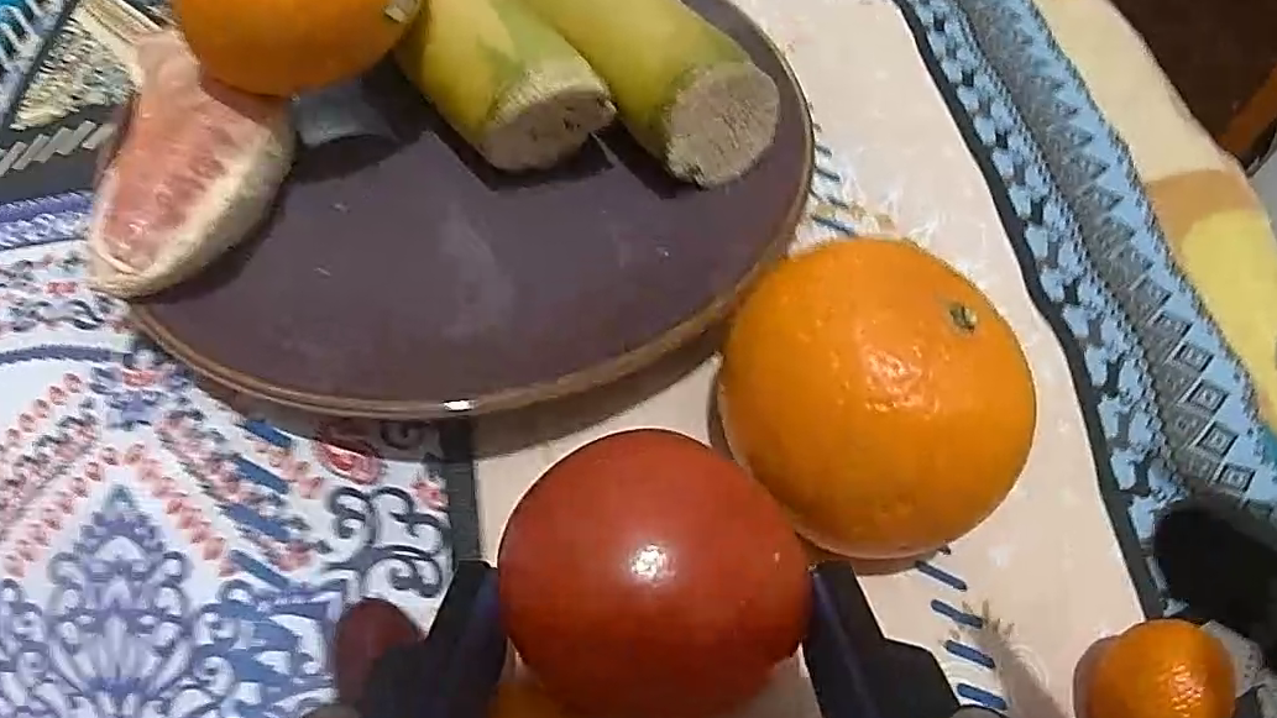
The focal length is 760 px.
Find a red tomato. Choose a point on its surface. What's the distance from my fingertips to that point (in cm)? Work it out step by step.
Where the fingertips would meet: at (658, 584), depth ≈ 13.1 cm
Red tomato: at (653, 580), depth ≈ 10.3 cm
Ahead = object depth − fingertip depth = 10.3 − 13.1 = -2.8 cm
Right of the fingertips ≈ -0.1 cm
Down from the fingertips ≈ -0.8 cm
Distance = √(ahead² + right² + down²) = √((-2.8)² + (-0.1)² + (-0.8)²) = 2.9 cm
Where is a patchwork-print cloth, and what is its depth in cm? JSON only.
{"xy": [62, 557], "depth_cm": 12.2}
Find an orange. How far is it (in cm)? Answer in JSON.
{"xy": [873, 384], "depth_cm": 12.7}
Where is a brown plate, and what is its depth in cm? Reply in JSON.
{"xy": [406, 283], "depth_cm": 16.6}
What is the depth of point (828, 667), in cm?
10.1
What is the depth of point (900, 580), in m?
0.156
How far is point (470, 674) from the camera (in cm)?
9.4
